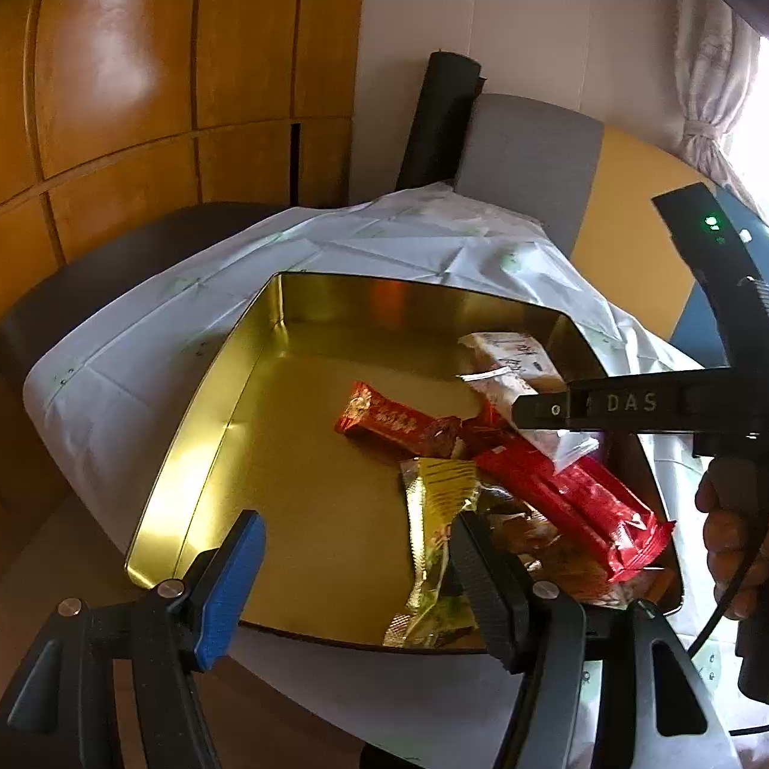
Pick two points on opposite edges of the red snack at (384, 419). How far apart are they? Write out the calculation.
Real size ~ 7.5 cm
Edges: (347, 405), (453, 445)
Apparent size = sqrt((453 - 347)**2 + (445 - 405)**2) = 113 px
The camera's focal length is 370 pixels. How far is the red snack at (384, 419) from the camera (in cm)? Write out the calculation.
Depth = focal length * real size / apparent size = 370 * 7.5 / 113 = 24.6 cm
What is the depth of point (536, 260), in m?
0.46
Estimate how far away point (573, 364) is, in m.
0.28
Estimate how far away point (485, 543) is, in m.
0.09
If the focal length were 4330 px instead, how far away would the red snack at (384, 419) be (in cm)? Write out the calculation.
Depth = focal length * real size / apparent size = 4330 * 7.5 / 113 = 287.4 cm
